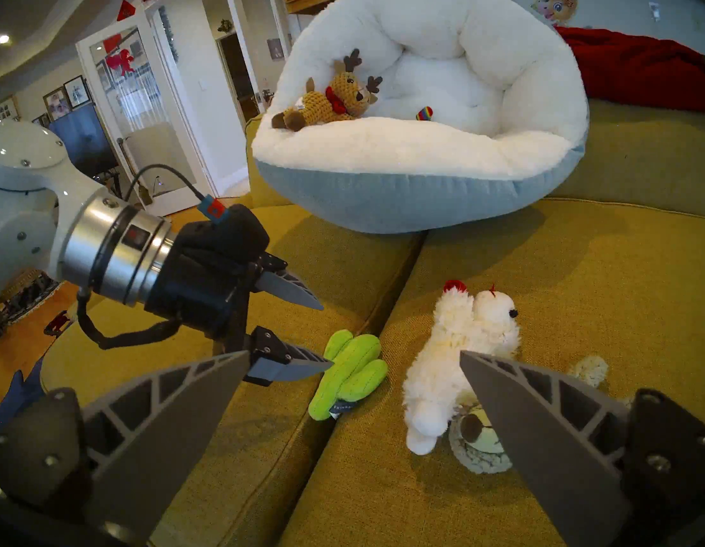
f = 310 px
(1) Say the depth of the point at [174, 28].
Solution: 2596 mm
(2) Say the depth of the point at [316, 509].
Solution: 240 mm
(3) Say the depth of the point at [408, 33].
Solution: 457 mm
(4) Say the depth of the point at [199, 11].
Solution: 2775 mm
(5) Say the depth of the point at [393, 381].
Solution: 309 mm
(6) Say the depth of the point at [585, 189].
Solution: 524 mm
